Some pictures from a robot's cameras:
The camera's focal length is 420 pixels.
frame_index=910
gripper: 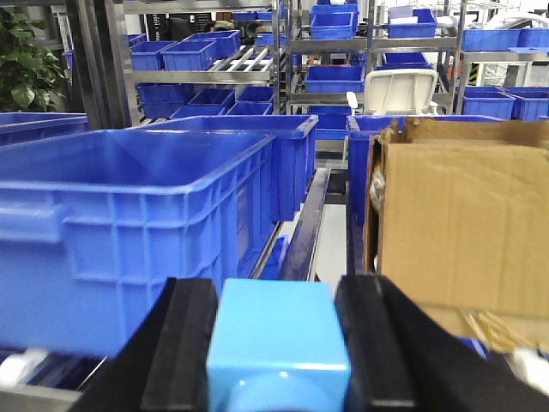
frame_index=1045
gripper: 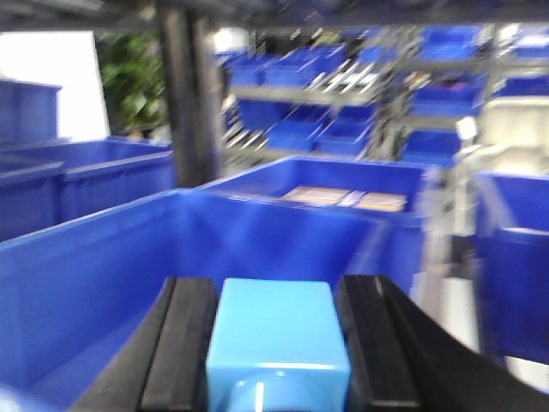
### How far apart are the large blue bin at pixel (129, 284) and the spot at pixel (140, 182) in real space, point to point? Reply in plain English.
15.0 inches

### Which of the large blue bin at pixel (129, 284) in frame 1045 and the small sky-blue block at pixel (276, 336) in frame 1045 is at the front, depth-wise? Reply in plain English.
The small sky-blue block sits closer.

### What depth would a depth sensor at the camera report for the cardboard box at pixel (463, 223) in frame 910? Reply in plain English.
Around 15.6 inches.

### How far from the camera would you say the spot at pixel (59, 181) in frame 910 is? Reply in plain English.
It's 25.5 inches away.

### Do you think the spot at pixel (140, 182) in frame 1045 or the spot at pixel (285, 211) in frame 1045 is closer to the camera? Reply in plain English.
The spot at pixel (285, 211) in frame 1045 is nearer.

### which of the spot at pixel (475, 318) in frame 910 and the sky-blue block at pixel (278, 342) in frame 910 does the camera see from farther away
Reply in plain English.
The more distant is the spot at pixel (475, 318) in frame 910.

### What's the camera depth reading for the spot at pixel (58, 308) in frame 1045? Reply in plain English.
It's about 18.3 inches away.

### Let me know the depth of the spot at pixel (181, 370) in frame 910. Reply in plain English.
3.1 inches, roughly.

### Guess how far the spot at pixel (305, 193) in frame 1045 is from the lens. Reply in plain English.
Maybe 40.5 inches.

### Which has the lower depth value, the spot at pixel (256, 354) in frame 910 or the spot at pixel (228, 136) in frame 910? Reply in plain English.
That would be the spot at pixel (256, 354) in frame 910.

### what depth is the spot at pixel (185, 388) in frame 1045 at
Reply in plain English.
Approximately 3.0 inches.

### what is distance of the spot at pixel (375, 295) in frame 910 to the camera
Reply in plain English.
4.1 inches or so.

